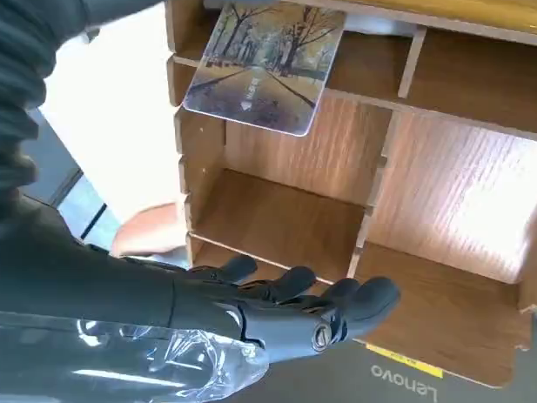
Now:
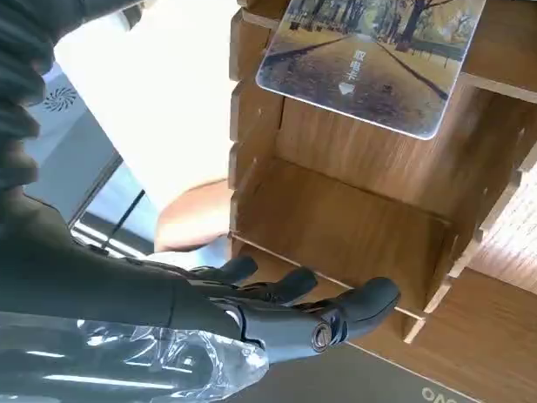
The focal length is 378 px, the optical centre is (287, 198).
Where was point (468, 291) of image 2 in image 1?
[392, 265]
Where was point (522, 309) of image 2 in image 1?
[436, 278]
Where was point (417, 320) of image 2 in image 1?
hidden
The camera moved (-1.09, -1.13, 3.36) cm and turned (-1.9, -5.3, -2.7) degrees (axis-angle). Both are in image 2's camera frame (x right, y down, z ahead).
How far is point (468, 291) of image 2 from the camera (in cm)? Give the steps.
In image 1: (392, 265)
Lens distortion: small
Without the rotation = (392, 265) rotated by (1.9, 5.3, 2.7) degrees = (427, 260)
Parallax in x = 427 - 468 = -41 px
Pixels from centre = 427 - 287 = 140 px
Depth = (focal length · move right - pixels from centre · move ahead) / parallax = (378 · (-1.09) - 140 · 3.36) / (-41) = (-412.02 - 470.4) / (-41) = -882.42 / (-41) = 21.5 cm
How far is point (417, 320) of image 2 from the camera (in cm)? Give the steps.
In image 1: hidden, so can't triangulate
Estimated depth ≈ 17.7 cm
